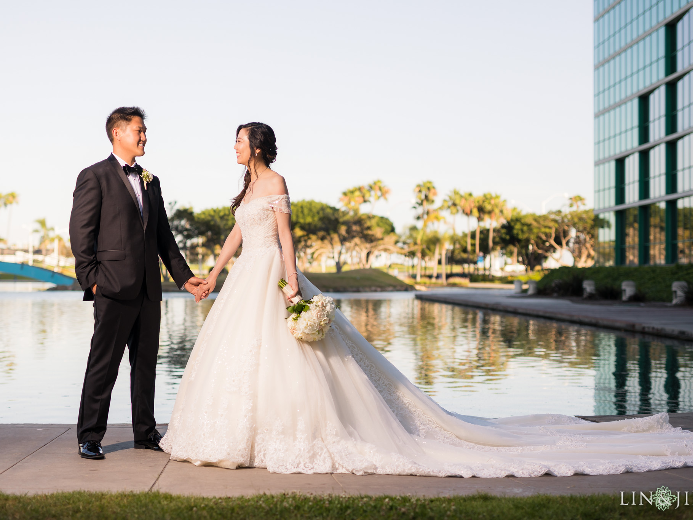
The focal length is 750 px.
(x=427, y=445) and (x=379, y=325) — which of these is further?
(x=379, y=325)

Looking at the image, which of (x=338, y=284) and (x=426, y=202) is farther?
(x=426, y=202)

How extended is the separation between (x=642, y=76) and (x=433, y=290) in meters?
22.2

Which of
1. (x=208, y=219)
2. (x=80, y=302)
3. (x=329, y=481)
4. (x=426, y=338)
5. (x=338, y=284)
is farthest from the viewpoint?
(x=208, y=219)

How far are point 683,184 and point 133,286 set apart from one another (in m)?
39.0

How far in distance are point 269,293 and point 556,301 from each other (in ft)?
98.7

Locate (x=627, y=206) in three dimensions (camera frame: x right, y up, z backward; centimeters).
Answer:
(1663, 317, -4454)

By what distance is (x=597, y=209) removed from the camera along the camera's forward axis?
48132 millimetres

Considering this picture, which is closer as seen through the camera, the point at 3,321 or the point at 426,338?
the point at 426,338

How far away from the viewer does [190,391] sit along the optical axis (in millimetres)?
4865

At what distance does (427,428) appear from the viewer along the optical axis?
5.07m

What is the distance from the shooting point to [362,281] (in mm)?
58561

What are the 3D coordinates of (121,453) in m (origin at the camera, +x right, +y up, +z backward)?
(-1.48, -1.27, -4.94)

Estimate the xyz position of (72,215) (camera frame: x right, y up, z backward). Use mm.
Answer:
(-1774, 291, -4889)

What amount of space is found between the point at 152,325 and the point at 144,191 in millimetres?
921

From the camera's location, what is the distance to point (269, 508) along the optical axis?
11.5ft

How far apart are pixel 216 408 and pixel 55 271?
5573cm

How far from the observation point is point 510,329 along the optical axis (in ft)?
61.8

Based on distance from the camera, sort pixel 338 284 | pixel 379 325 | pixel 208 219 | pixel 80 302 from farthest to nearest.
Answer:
pixel 208 219
pixel 338 284
pixel 80 302
pixel 379 325

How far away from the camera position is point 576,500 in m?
3.73

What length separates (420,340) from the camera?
15.6 meters

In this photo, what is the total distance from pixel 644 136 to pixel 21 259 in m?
48.4

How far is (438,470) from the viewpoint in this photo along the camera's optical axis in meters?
4.45
